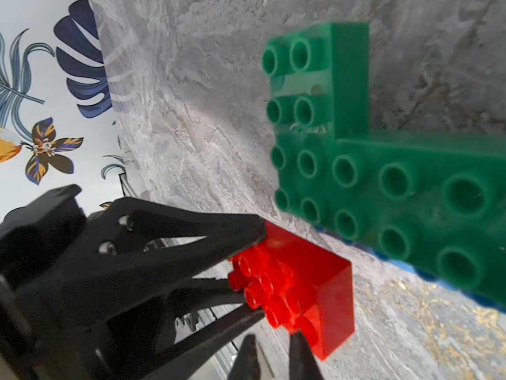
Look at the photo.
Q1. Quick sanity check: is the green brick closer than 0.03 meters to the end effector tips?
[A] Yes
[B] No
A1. B

